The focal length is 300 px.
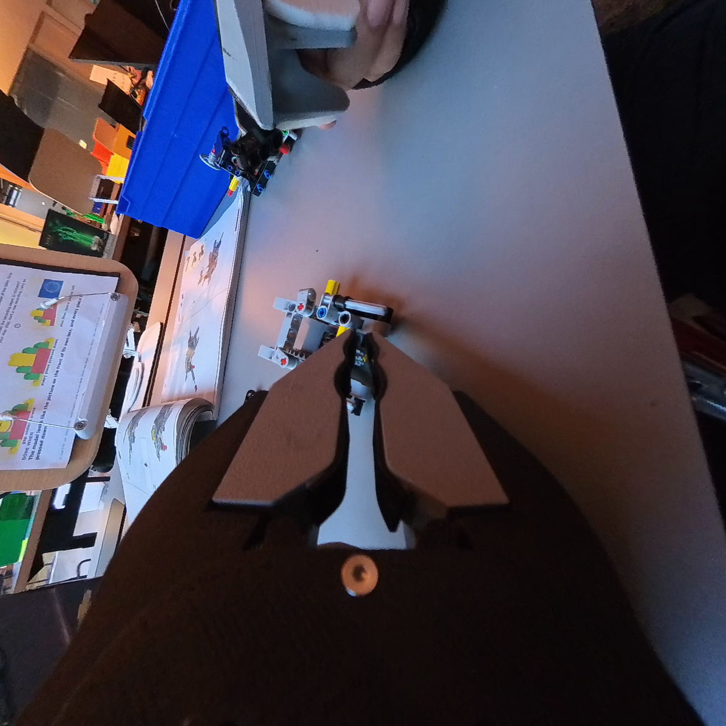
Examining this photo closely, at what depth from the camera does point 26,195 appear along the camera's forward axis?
460.9cm

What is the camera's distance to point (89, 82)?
455.5 centimetres

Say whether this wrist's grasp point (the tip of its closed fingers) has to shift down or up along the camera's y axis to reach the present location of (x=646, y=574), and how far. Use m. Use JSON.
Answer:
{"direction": "down", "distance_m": 0.070}

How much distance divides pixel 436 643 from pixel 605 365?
92mm

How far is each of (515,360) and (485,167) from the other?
9.3 cm

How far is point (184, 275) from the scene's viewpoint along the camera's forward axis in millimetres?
467

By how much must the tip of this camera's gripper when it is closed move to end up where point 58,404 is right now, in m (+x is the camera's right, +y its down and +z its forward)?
(-0.404, 0.070, 0.252)

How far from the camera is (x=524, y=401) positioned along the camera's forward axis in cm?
10.8

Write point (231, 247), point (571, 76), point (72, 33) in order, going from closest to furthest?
point (571, 76) < point (231, 247) < point (72, 33)

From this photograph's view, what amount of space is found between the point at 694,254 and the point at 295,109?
179 millimetres

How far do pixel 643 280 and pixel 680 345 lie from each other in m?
0.022

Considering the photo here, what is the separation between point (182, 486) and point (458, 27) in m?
0.258

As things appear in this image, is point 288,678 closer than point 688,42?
Yes

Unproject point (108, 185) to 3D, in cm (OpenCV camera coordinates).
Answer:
(-141.5, -98.5, 169.4)

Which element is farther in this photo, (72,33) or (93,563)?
(72,33)

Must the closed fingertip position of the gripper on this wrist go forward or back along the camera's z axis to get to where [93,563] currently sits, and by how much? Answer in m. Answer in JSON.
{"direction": "forward", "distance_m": 0.350}

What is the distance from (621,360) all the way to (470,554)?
3.11 inches

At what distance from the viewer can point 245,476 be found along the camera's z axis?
70mm

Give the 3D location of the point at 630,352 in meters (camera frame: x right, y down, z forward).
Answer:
(0.080, -0.003, 0.091)

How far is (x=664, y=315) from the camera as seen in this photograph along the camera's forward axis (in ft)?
0.287

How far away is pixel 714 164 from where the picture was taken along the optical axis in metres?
0.131

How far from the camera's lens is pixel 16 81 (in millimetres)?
4160

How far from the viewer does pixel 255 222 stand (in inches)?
12.98

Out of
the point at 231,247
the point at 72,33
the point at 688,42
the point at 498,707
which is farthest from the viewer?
the point at 72,33

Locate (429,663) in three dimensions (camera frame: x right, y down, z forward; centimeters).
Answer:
(0.9, 4.1, 4.1)

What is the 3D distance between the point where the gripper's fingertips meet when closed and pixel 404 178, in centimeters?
9.9

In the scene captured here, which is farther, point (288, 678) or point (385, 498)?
point (385, 498)
